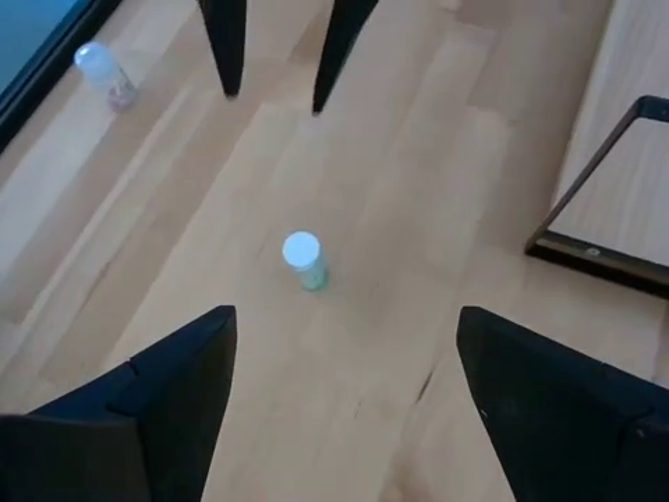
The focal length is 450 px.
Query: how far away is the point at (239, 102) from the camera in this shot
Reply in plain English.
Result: Looking through the camera, the point at (239, 102) is about 45.9 cm away.
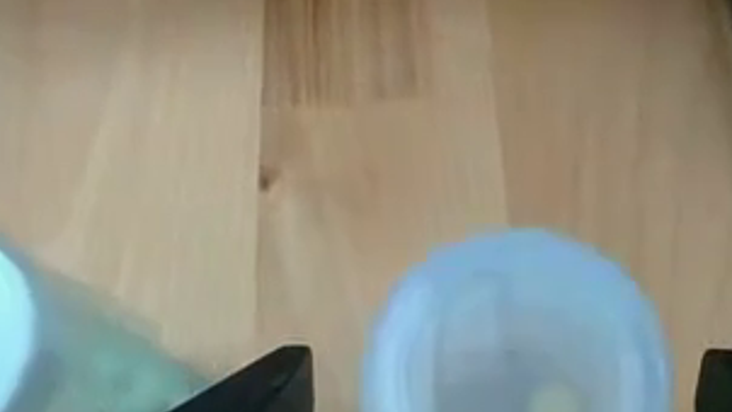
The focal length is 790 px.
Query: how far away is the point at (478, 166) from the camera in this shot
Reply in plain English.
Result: Looking through the camera, the point at (478, 166) is about 15.1 cm away.
